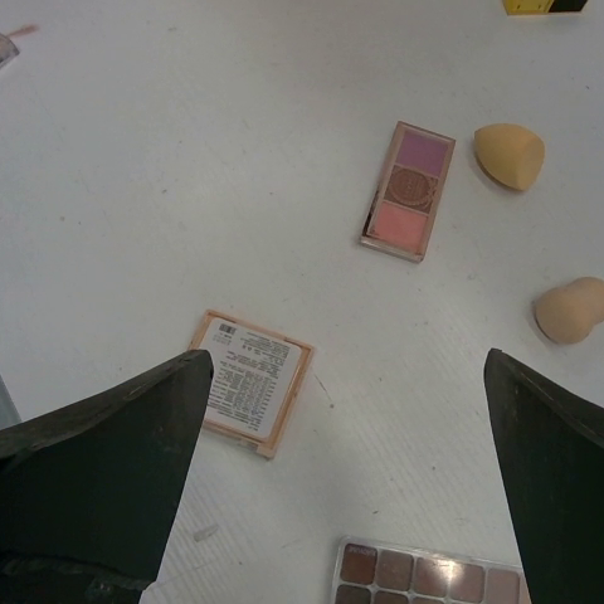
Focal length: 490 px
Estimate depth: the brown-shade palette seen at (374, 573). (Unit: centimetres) Roughly 27.3 cm
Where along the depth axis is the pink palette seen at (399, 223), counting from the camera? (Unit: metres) Roughly 0.346 m
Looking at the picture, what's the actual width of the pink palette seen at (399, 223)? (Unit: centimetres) Roughly 4.4 cm
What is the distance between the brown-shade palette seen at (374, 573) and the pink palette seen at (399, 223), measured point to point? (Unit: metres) Roughly 0.220 m
